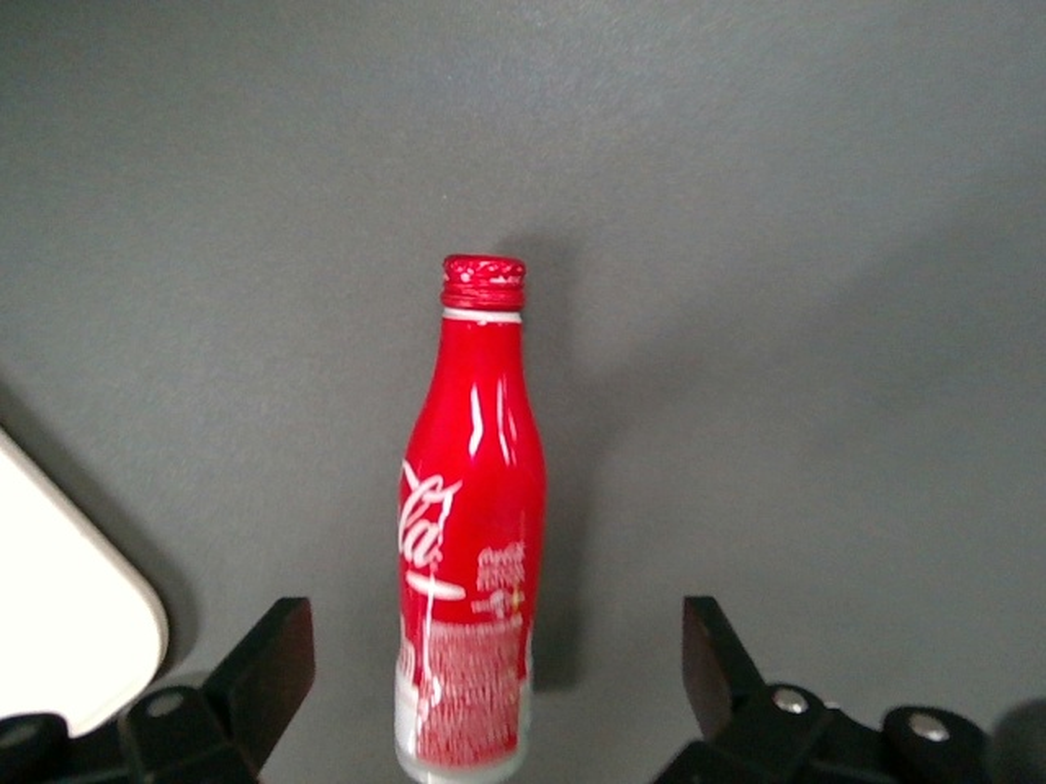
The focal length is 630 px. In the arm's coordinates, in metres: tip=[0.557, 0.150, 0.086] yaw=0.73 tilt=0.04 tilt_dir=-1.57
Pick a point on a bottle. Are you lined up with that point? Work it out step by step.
Bottle: at (471, 547)
Going straight down, the gripper lands at: (499, 561)
Error right in the image: about -0.008 m
Error up in the image: about 0.005 m
Image right, in the arm's axes = (cos(yaw), sin(yaw)) = (cos(0.73), sin(0.73)) = (0.745, 0.667)
Image up, in the arm's axes = (-sin(yaw), cos(yaw)) = (-0.667, 0.745)
Move = error right * image right + error up * image up = -0.008 * (0.745, 0.667) + 0.005 * (-0.667, 0.745) = (-0.009, -0.002) m
New position = tip + move = (0.557, 0.150) + (-0.009, -0.002) = (0.548, 0.148) m
Length of the move = sqrt((-0.009)^2 + (-0.002)^2) = 0.009 m
Lined up (within 0.02 m)? 0.009 < 0.02, so yes
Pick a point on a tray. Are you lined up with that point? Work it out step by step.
Tray: at (67, 608)
Going straight down, the gripper lands at: (499, 561)
Error right in the image: about -0.182 m
Error up in the image: about -0.046 m
Image right, in the arm's axes = (cos(yaw), sin(yaw)) = (cos(0.73), sin(0.73)) = (0.745, 0.667)
Image up, in the arm's axes = (-sin(yaw), cos(yaw)) = (-0.667, 0.745)
Move = error right * image right + error up * image up = -0.182 * (0.745, 0.667) + (-0.046) * (-0.667, 0.745) = (-0.105, -0.156) m
New position = tip + move = (0.557, 0.150) + (-0.105, -0.156) = (0.452, -0.006) m
Length of the move = sqrt((-0.105)^2 + (-0.156)^2) = 0.188 m
Lined up (within 0.02 m)? 0.188 >= 0.02, so no
